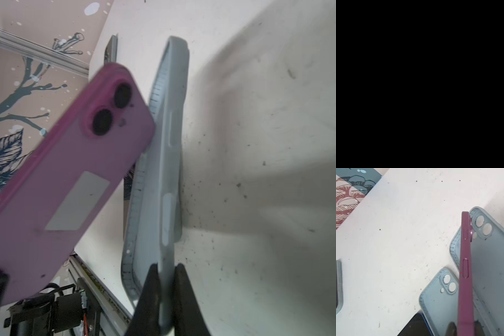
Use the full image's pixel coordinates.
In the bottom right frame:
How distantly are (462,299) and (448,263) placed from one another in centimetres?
21.4

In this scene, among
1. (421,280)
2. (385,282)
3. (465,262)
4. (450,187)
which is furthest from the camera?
(385,282)

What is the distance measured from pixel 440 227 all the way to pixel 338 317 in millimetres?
310

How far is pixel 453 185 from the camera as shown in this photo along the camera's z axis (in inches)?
14.21

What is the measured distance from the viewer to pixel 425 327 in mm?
282

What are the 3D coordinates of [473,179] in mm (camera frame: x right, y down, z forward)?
(111, -142, 329)

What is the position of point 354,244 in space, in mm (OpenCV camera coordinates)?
(-178, -23, 553)

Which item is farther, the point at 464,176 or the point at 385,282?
the point at 385,282

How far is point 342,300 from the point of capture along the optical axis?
479 mm

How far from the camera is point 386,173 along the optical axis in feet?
1.970

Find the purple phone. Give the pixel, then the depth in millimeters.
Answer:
[465,268], 106 millimeters

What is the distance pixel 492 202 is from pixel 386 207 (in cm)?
32.7

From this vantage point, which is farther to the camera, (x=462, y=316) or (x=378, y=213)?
(x=378, y=213)

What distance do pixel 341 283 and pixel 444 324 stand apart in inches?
13.18

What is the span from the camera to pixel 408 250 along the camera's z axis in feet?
1.269

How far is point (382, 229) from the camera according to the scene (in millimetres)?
484

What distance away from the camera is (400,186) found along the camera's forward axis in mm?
509

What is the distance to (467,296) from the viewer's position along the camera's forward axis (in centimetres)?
9.0
